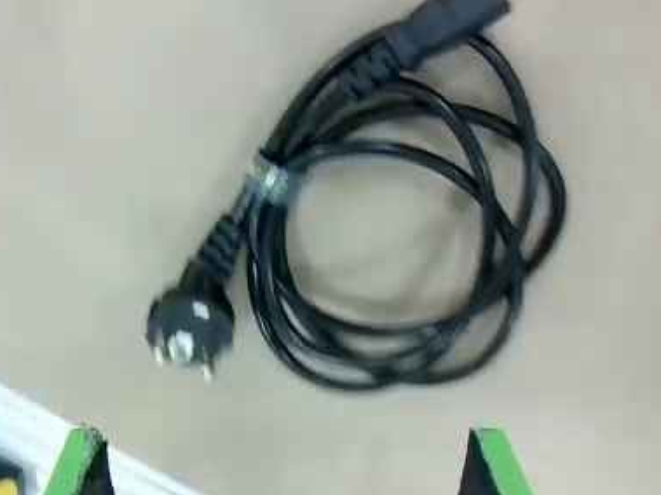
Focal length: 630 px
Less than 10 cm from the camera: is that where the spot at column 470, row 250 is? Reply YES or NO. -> NO
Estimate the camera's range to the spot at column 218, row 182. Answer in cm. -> 25.1 cm, roughly.
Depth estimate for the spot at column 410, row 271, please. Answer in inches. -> Somewhere near 10.1 in.
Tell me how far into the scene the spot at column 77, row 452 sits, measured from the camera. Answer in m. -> Roughly 0.117 m from the viewpoint.
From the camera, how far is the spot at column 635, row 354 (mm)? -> It's about 260 mm away.
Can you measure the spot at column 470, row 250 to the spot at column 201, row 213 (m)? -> About 0.110 m apart.
